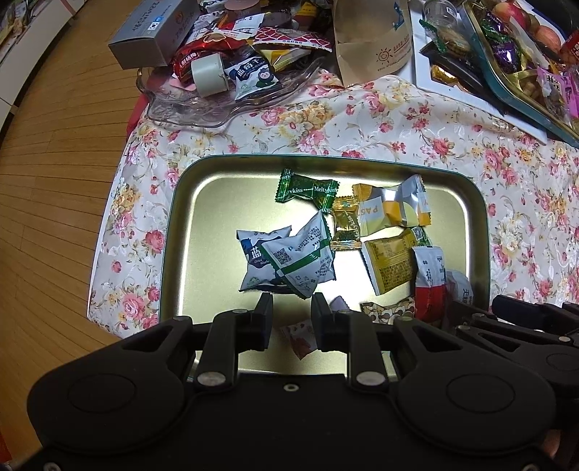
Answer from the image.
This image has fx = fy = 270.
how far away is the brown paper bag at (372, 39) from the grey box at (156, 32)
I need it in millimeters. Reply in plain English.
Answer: Somewhere around 246 millimetres.
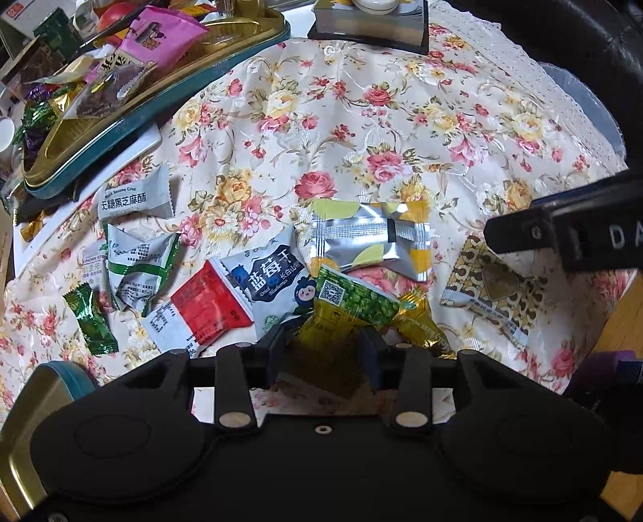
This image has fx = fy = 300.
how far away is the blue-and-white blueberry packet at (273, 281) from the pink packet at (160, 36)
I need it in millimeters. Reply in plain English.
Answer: Somewhere around 248 millimetres.
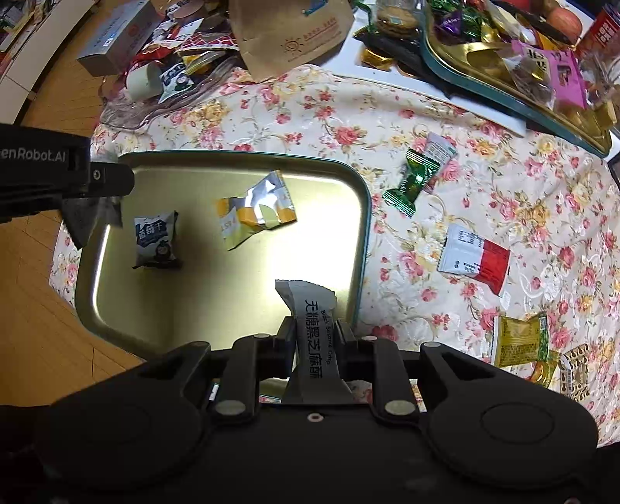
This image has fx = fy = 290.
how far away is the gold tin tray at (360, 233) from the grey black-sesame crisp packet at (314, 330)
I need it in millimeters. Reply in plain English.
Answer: Somewhere around 147 millimetres.
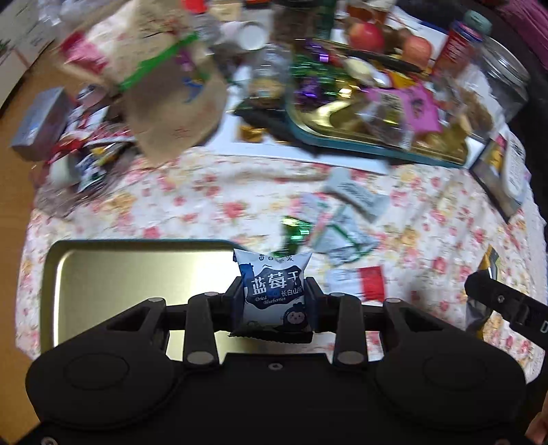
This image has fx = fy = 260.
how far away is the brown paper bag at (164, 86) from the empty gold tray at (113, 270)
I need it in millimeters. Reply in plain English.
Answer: Somewhere around 240 millimetres.
